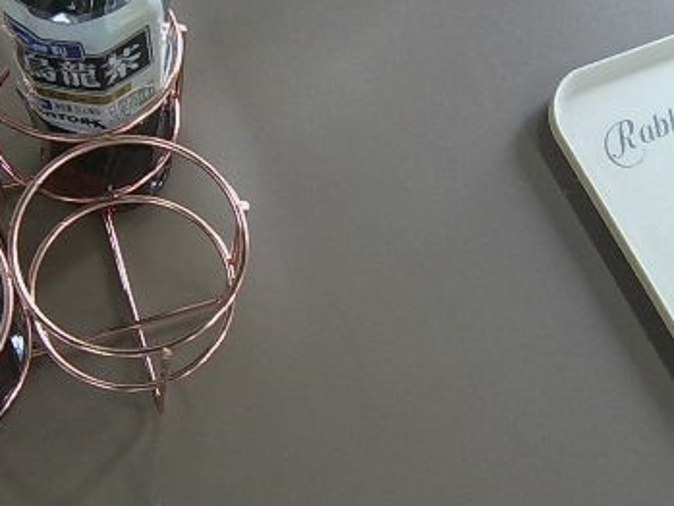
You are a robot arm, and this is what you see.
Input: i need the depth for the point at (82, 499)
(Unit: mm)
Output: 403
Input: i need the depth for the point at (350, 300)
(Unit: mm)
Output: 462
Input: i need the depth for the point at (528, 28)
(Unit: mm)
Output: 546
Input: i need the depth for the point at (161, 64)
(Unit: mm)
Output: 342
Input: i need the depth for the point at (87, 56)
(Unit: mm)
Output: 300
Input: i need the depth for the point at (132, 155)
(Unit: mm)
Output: 395
